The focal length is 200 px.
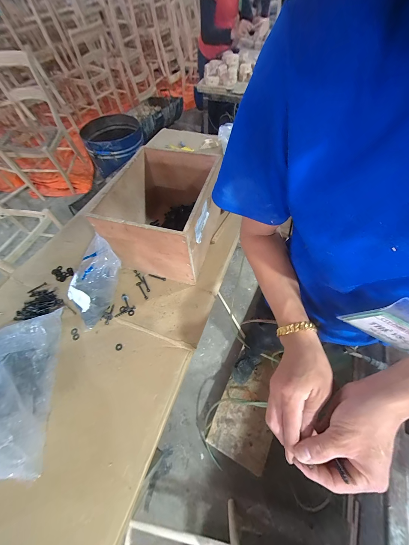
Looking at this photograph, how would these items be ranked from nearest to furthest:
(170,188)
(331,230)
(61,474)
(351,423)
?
(331,230)
(351,423)
(61,474)
(170,188)

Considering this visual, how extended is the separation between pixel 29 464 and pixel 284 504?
1229 millimetres

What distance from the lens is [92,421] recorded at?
1.549 feet

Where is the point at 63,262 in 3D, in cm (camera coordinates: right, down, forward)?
(-52.9, -3.6, 75.6)

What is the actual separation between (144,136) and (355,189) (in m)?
2.623

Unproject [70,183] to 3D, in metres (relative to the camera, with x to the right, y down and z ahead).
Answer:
(-1.512, -1.006, 2.269)

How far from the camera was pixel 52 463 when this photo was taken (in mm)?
421

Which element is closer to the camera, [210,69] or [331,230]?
[331,230]

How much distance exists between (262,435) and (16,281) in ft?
4.106

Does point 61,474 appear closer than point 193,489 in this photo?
Yes

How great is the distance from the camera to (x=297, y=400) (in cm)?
23.7

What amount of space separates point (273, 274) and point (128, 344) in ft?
1.455

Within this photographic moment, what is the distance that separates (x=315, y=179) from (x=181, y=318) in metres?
0.495

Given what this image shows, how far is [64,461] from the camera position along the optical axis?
1.395 feet

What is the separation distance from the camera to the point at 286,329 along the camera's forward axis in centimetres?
30.3

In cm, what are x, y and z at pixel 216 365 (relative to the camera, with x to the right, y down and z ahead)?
(7.7, 58.9, 127.6)

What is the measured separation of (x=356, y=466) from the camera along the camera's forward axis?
0.682ft

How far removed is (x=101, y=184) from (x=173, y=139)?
4.071 feet

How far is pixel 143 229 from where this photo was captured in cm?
46.7

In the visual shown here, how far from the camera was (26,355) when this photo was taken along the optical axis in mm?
481

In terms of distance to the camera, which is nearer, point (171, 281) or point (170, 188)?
point (171, 281)

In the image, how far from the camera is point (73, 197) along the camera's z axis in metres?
2.368

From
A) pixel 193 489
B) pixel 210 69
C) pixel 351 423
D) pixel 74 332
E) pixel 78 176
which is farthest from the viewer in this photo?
pixel 78 176
